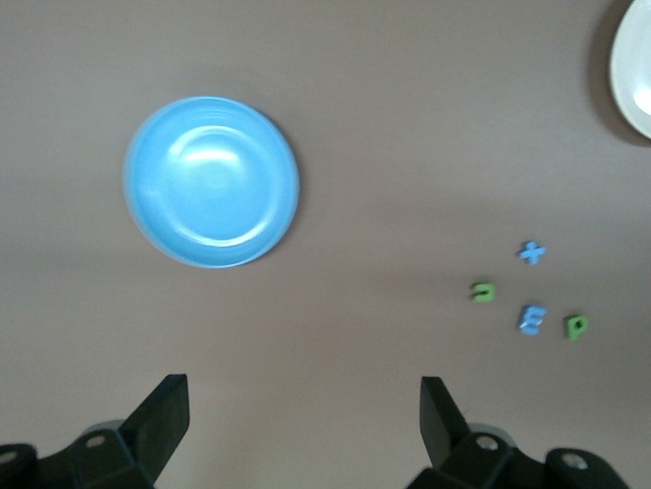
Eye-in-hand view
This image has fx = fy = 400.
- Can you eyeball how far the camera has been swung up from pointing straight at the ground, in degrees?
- approximately 12°
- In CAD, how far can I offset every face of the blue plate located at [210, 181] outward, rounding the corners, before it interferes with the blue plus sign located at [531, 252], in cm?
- approximately 29 cm
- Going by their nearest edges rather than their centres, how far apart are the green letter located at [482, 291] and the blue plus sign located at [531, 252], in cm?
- approximately 5 cm
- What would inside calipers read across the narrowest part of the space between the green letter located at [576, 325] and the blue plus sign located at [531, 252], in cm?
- approximately 9 cm
